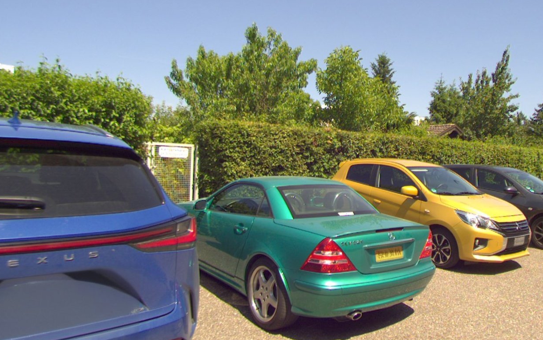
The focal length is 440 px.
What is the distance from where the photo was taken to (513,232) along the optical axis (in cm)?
575

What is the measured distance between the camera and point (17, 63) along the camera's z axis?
7060 millimetres

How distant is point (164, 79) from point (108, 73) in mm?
6415

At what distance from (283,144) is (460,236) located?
17.2 ft

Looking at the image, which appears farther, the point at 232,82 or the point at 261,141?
the point at 232,82

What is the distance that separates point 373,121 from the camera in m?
14.7

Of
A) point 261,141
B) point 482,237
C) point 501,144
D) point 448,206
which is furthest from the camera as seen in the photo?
point 501,144

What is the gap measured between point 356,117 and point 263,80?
322 centimetres

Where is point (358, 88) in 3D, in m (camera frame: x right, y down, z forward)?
(2.45, -2.19, 11.94)

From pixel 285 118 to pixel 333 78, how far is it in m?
1.93

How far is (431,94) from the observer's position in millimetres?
47672

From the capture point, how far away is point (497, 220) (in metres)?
5.80

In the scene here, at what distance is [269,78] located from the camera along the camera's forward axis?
11.9 metres

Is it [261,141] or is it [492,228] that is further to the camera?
[261,141]

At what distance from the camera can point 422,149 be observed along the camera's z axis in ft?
44.3

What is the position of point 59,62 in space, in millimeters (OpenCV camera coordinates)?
(-3364, -1654, 7348)

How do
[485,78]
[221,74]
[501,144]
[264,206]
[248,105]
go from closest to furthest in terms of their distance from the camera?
[264,206] < [221,74] < [248,105] < [501,144] < [485,78]

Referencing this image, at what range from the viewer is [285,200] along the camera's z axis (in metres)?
4.20

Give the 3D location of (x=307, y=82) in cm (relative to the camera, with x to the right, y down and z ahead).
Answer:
(102, -236, 1223)

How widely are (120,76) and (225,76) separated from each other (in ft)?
14.7

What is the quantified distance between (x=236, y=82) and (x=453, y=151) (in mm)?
7640

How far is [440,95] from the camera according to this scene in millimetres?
46804

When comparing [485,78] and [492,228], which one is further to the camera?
[485,78]
